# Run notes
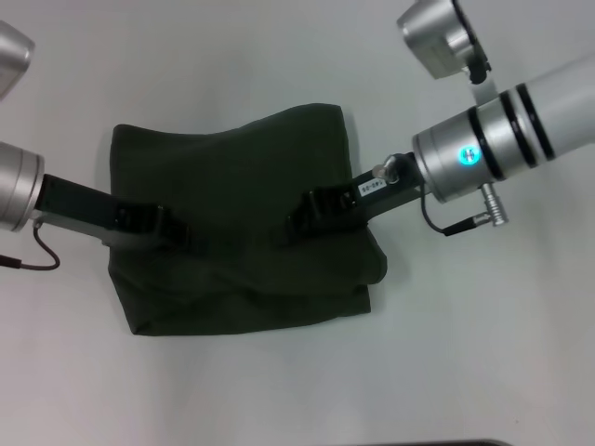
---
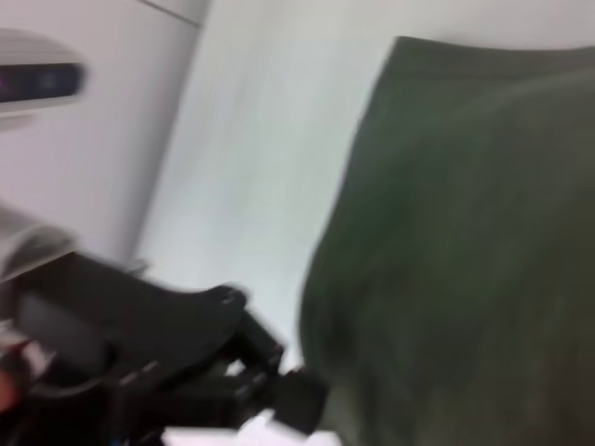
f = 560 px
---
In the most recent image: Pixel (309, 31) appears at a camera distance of 48 centimeters.
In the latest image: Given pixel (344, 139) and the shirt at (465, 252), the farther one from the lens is pixel (344, 139).
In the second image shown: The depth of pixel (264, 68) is 53 centimeters.
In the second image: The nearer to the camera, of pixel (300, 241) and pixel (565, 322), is pixel (565, 322).
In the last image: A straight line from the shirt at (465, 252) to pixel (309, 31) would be 29 centimeters long.
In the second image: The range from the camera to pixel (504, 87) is 27 centimeters.
